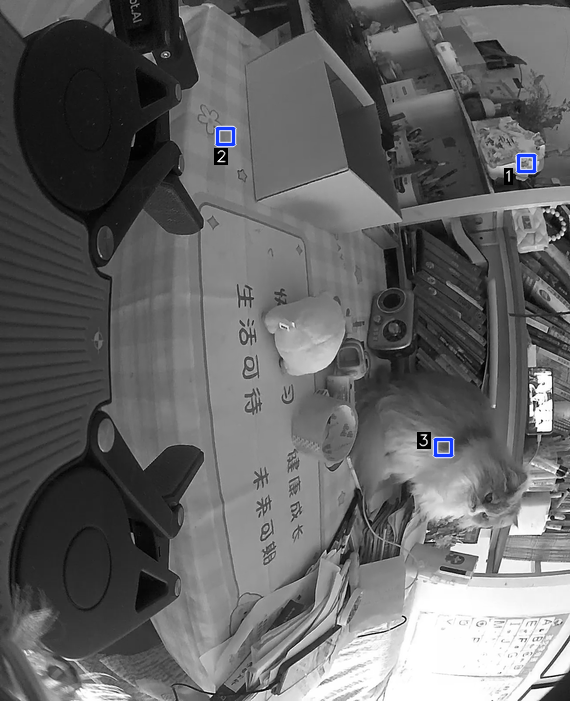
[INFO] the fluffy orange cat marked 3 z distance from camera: 19.9 in
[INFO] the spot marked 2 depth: 12.4 in
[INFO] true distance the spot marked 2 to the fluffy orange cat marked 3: 22.9 in
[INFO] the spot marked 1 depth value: 20.1 in
